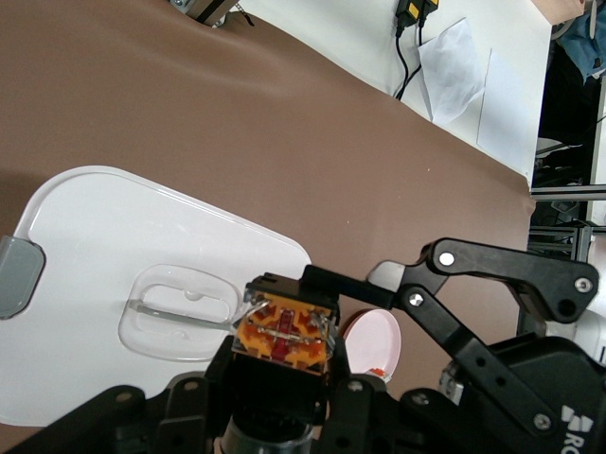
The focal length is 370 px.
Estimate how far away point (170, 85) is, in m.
0.514
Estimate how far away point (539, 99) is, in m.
1.249
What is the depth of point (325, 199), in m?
0.692
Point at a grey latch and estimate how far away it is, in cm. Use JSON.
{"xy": [22, 257], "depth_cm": 29.8}
